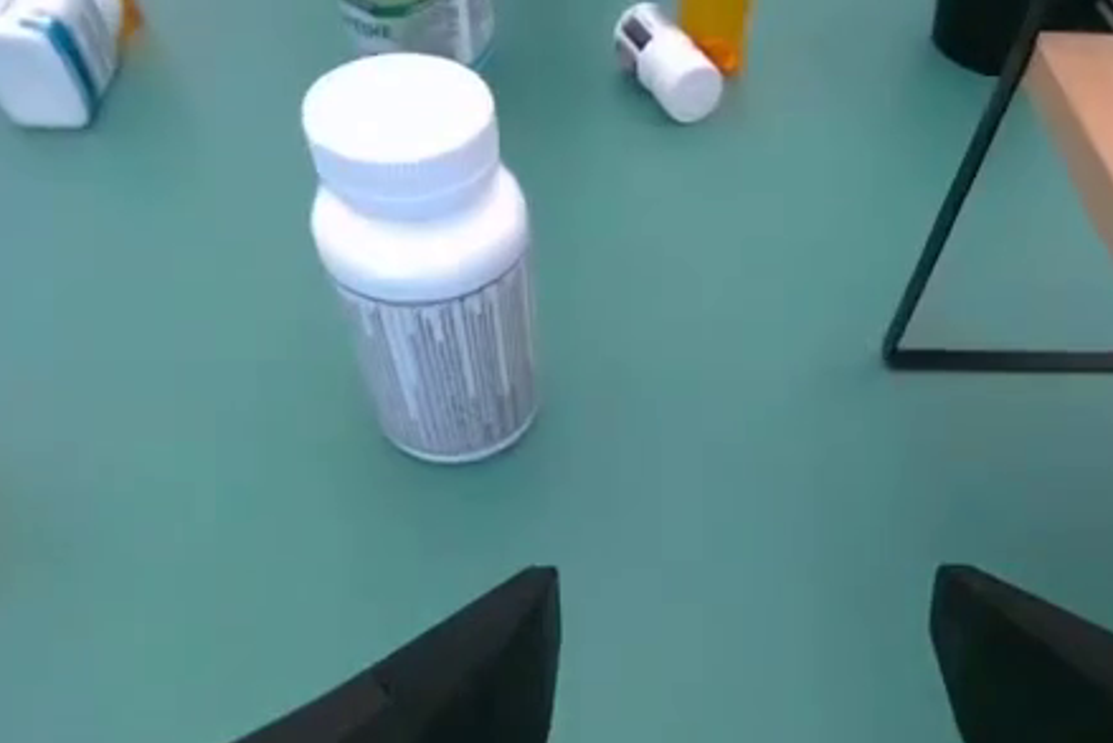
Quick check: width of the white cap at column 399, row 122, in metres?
0.049
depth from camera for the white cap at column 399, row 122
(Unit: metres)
0.216
